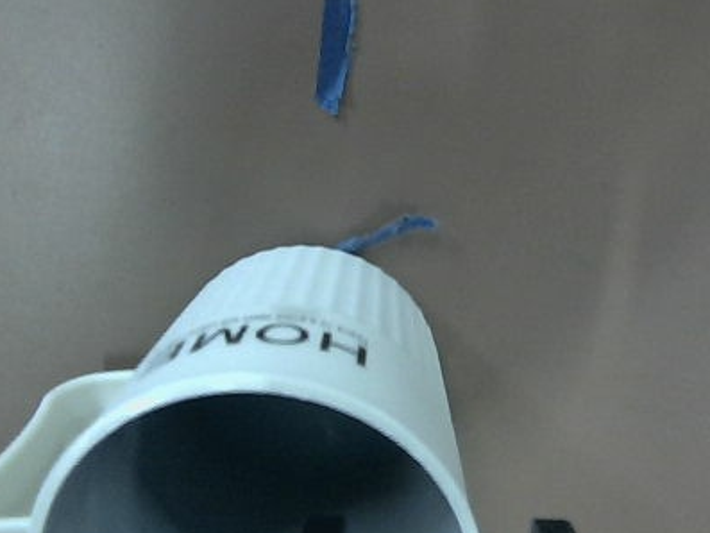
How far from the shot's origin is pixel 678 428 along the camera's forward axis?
0.806 feet

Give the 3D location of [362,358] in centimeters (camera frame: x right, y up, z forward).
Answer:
(0.1, -1.8, 16.0)

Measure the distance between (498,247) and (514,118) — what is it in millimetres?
36

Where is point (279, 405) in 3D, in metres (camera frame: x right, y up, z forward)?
(-0.022, -0.041, 0.244)

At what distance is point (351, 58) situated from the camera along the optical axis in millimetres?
218

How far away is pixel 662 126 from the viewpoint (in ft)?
0.724

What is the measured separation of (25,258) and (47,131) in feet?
0.121

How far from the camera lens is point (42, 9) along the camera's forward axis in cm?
21.6

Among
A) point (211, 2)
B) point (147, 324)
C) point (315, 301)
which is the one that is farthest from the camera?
point (147, 324)

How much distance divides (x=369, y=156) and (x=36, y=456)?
0.113 metres

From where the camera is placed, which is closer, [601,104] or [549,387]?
[601,104]

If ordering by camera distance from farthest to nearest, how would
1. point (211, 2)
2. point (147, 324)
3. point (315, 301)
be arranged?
point (147, 324) → point (211, 2) → point (315, 301)

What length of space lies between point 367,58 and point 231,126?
0.041m

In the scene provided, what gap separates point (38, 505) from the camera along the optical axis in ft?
0.485

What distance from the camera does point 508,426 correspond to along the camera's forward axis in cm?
24.7

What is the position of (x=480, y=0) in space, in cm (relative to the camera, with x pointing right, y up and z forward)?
(3.2, 6.8, 21.3)

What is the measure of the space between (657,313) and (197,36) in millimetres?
148

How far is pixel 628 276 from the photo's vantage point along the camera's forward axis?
0.233 meters

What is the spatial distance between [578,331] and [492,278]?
0.099ft

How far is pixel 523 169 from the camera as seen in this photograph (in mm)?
225

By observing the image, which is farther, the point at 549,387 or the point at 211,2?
the point at 549,387

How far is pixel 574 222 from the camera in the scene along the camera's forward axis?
229 millimetres

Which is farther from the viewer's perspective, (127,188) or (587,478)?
(587,478)
